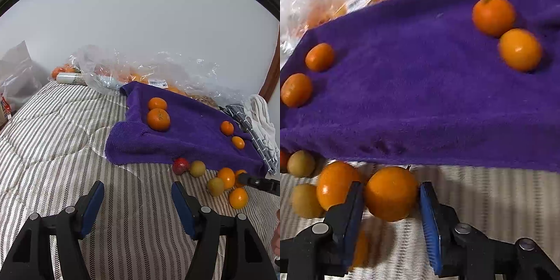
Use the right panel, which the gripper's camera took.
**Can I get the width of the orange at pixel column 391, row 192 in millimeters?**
28 mm

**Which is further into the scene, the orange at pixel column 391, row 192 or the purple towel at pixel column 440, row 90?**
the purple towel

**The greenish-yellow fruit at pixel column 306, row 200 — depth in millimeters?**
141 mm

